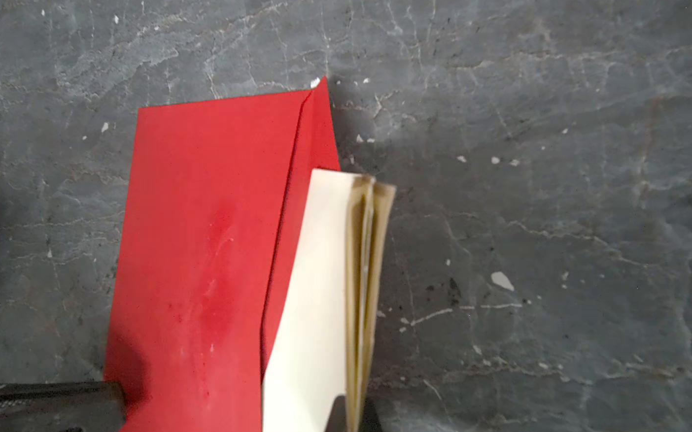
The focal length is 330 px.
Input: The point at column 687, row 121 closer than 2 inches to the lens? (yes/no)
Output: No.
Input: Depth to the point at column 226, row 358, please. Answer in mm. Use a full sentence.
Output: The range from the camera to the point at column 226, row 358 is 157 millimeters.
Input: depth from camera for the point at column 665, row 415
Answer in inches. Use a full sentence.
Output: The point at column 665, row 415 sits 4.3 inches from the camera.
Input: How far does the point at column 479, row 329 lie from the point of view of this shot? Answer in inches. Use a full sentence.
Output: The point at column 479, row 329 appears at a camera distance of 5.1 inches.
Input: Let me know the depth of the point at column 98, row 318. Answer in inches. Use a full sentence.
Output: From the viewpoint of this photo, the point at column 98, row 318 is 7.3 inches away.
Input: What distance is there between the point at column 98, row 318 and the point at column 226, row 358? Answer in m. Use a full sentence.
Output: Taking depth into account, the point at column 98, row 318 and the point at column 226, row 358 are 0.085 meters apart.
